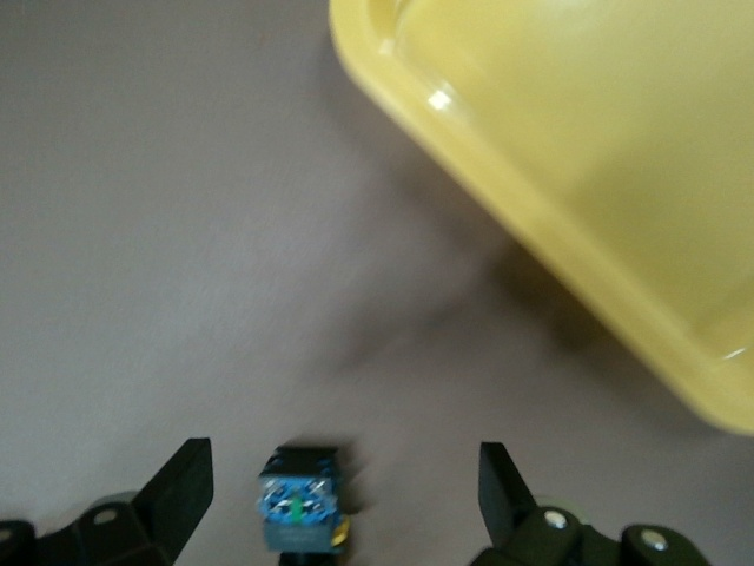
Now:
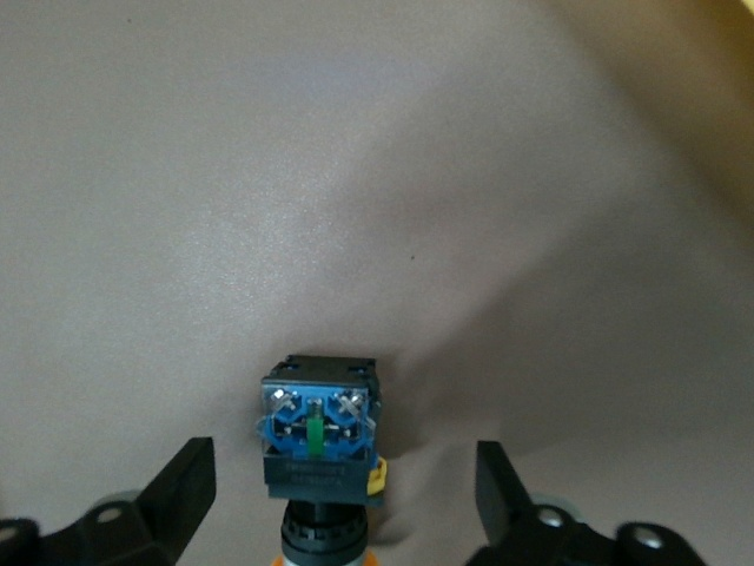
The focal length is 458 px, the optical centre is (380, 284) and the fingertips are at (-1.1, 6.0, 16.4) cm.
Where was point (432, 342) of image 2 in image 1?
[376, 433]
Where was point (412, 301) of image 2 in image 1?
[360, 407]
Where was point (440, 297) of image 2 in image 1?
[378, 403]
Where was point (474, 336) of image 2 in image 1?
[404, 427]
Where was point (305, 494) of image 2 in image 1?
[291, 548]
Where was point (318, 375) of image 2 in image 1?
[296, 468]
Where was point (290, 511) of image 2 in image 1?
[282, 559]
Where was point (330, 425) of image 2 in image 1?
[305, 503]
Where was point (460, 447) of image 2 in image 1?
[400, 503]
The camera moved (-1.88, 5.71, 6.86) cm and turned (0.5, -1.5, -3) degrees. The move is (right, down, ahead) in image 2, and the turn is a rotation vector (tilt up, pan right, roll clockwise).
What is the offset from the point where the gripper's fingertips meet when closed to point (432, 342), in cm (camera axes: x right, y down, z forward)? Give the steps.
Match in image 1: (376, 433)
Lens distortion: small
With the camera's turn undone = (376, 433) rotated by (-0.5, 1.5, 3) degrees = (380, 437)
Shift in y = 437 - 342 = 95 px
Pixels from centre = 437 - 284 = 153 px
Depth = (focal length × move down - pixels from centre × move ahead) / shift = (458 × 5.71 - 153 × 6.86) / 95 = (2615.18 - 1049.58) / 95 = 1565.6 / 95 = 16.5 cm
Right of the camera = (x - centre x) × depth / focal length = (432 - 380) × 16.5 / 458 = 1.9 cm
Down from the camera = (y - centre y) × depth / focal length = (342 - 284) × 16.5 / 458 = 2.1 cm
From the fingertips = (right, down, depth) - fingertips = (1.9, 2.1, 16.5) - (-1.1, 6.0, 16.4) = (3.0, -3.9, 0.1) cm
Is that point where the fingertips would close? no
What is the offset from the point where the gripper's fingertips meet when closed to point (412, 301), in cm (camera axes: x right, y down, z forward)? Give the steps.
Match in image 1: (360, 407)
Lens distortion: small
With the camera's turn undone = (360, 407) rotated by (-0.5, 1.5, 3) degrees = (365, 410)
Shift in y = 410 - 301 = 109 px
Pixels from centre = 410 - 284 = 126 px
Depth = (focal length × move down - pixels from centre × move ahead) / shift = (458 × 5.71 - 126 × 6.86) / 109 = (2615.18 - 864.36) / 109 = 1750.82 / 109 = 16.1 cm
Right of the camera = (x - centre x) × depth / focal length = (412 - 380) × 16.1 / 458 = 1.1 cm
Down from the camera = (y - centre y) × depth / focal length = (301 - 284) × 16.1 / 458 = 0.6 cm
From the fingertips = (right, down, depth) - fingertips = (1.1, 0.6, 16.1) - (-1.1, 6.0, 16.4) = (2.2, -5.4, -0.3) cm
Is that point where the fingertips would close? no
